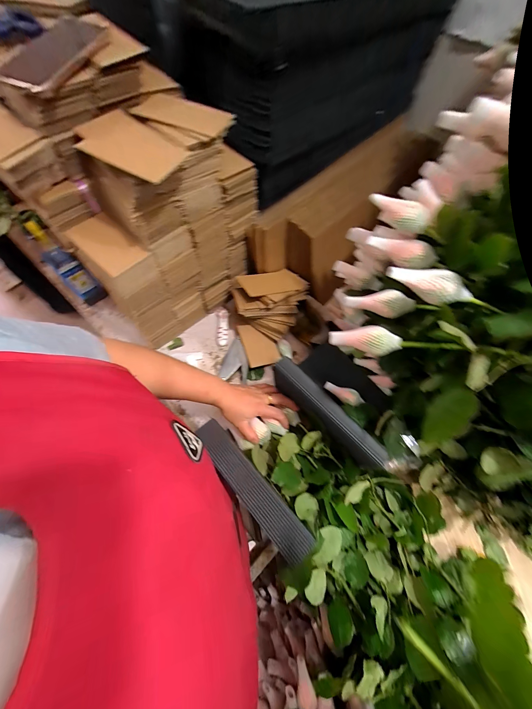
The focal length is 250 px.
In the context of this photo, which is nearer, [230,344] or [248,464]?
[248,464]

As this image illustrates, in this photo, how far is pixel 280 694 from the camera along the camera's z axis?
17.35 inches

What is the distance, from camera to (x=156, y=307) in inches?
20.92

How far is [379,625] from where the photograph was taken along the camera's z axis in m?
0.353

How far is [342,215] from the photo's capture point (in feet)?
1.920

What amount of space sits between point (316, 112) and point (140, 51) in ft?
1.063

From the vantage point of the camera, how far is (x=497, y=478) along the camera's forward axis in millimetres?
414

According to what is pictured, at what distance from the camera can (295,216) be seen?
0.604 metres

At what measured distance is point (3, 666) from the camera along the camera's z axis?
0.343 feet

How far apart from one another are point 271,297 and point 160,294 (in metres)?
0.241

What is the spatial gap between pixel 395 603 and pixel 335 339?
41.4 centimetres

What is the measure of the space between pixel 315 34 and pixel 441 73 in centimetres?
51.6

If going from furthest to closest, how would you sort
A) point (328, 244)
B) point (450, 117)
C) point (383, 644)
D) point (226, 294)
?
point (226, 294), point (328, 244), point (383, 644), point (450, 117)

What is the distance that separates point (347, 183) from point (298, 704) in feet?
3.510

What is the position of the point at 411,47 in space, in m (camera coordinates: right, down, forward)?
(0.324, -0.685, 0.560)

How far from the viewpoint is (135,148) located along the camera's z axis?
0.451 meters

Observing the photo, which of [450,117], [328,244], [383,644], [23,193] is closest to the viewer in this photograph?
[450,117]

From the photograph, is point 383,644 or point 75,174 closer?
point 383,644

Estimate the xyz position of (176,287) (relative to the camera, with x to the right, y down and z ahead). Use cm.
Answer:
(-19.0, -14.2, 53.0)

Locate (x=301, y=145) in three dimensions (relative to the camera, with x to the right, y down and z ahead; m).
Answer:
(0.074, -0.443, 0.532)

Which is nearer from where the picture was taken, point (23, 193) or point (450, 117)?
point (450, 117)

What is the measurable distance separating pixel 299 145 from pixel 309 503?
2.289 feet

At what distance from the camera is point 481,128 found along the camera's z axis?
27.2cm
